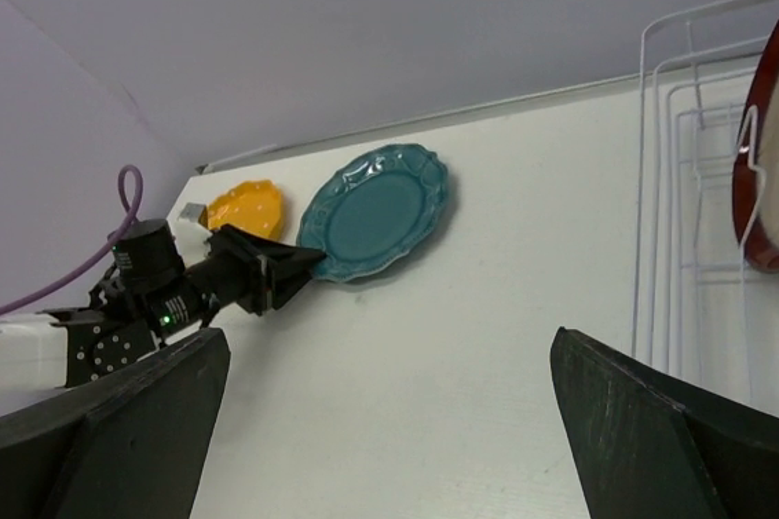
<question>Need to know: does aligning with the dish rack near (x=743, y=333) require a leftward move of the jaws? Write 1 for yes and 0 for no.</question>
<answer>0</answer>
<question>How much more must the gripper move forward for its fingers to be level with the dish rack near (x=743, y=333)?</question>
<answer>~13.4 cm</answer>
